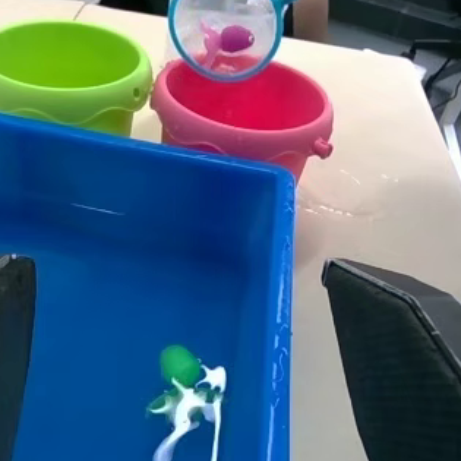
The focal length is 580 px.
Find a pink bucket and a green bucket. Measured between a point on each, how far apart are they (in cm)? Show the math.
Pink bucket: at (272, 116), depth ≈ 37.8 cm
Green bucket: at (25, 57), depth ≈ 38.7 cm
Offset across the image ≈ 16.9 cm
Depth offset = 38.7 - 37.8 = 0.9 cm
Straight-line distance = √(offset across the image² + depth offset²) = √(16.9² + 0.9²) = 16.9 cm
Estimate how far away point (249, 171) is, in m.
0.303
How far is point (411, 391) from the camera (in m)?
0.070
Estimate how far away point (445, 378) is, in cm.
6.4
